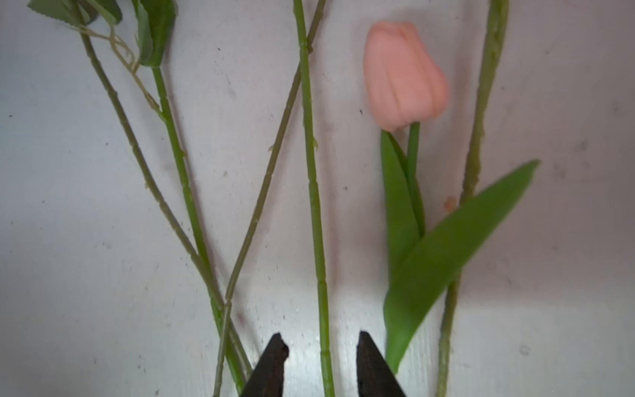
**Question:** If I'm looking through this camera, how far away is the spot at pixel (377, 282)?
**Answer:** Approx. 5.5 in

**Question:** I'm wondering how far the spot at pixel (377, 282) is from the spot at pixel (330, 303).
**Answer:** Approx. 1.2 in

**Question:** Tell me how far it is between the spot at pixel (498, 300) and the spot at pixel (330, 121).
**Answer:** Approx. 5.0 in

